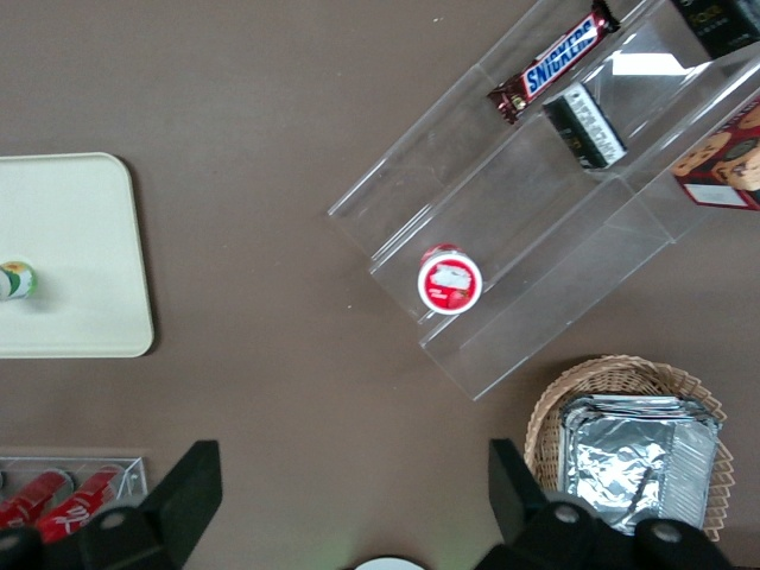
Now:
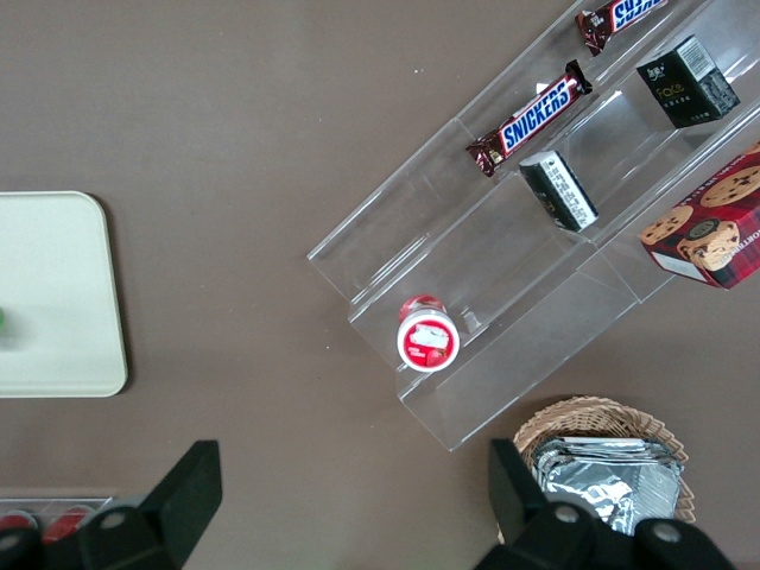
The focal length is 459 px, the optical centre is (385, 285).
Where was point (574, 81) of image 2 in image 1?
[600, 19]
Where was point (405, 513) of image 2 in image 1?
[429, 476]
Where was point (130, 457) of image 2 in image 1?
[157, 418]
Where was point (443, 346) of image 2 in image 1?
[465, 286]
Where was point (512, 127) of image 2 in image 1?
[535, 70]
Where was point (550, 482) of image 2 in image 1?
[578, 443]
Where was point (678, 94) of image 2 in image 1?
[714, 17]
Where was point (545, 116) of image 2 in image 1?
[570, 57]
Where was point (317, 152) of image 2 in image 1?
[336, 106]
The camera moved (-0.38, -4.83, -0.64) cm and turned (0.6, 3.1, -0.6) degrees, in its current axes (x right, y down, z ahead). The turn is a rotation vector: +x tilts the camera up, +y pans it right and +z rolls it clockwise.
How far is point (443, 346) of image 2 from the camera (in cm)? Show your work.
Same point in image 1: (465, 286)
Lens distortion: small
Without the rotation = (465, 286) rotated by (-0.6, -3.1, 0.6) degrees = (440, 291)
Parallax in y = 291 - 346 = -55 px
Pixels from centre = 291 - 285 = 6 px
Depth = (focal length * move down - pixels from centre * move ahead) / parallax = (459 * (-4.83) - 6 * (-0.64)) / (-55) = (-2216.97 - (-3.84)) / (-55) = -2213.13 / (-55) = 40.2 cm
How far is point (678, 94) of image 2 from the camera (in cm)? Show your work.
Same point in image 1: (714, 17)
Lens distortion: small
Without the rotation = (714, 17) rotated by (-0.6, -3.1, 0.6) degrees = (679, 36)
Parallax in y = 36 - 94 = -58 px
Pixels from centre = 36 - 285 = -249 px
Depth = (focal length * move down - pixels from centre * move ahead) / parallax = (459 * (-4.83) - (-249) * (-0.64)) / (-58) = (-2216.97 - 159.36) / (-58) = -2376.33 / (-58) = 41.0 cm
